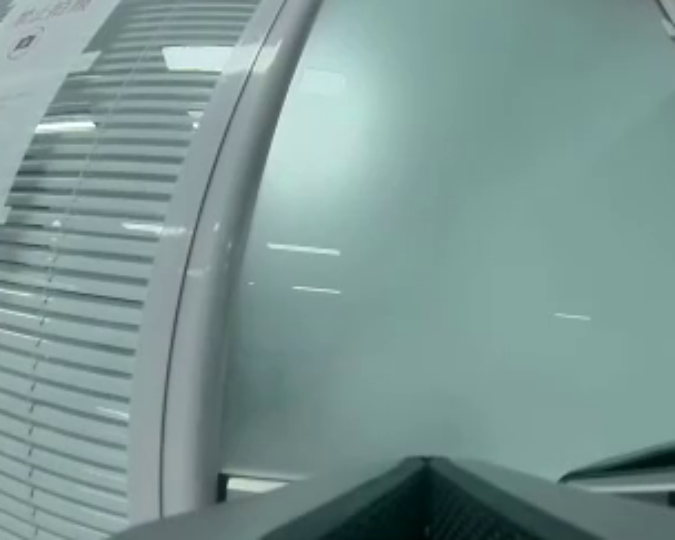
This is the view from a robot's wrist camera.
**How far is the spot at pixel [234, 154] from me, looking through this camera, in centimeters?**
32 centimeters

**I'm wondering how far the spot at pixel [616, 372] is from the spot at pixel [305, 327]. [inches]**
13 inches

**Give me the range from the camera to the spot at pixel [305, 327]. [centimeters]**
31 centimeters

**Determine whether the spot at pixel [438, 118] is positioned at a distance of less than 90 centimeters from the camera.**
yes

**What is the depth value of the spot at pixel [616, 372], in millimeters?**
277 millimeters

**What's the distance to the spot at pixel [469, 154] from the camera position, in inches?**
14 inches

